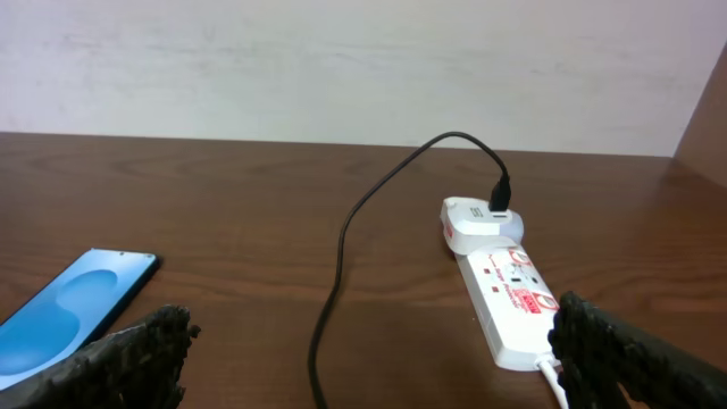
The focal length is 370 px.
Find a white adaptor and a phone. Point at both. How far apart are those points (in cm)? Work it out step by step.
White adaptor: at (514, 300), depth ≈ 29.6 cm
Phone: at (69, 314), depth ≈ 29.3 cm
Gap in the image plane ≈ 35.8 cm
Depth gap = 29.6 - 29.3 = 0.3 cm
Distance = √(gap in the image plane² + depth gap²) = √(35.8² + 0.3²) = 35.8 cm
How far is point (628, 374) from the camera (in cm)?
6.9
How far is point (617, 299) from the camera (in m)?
0.338
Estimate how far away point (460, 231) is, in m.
0.340
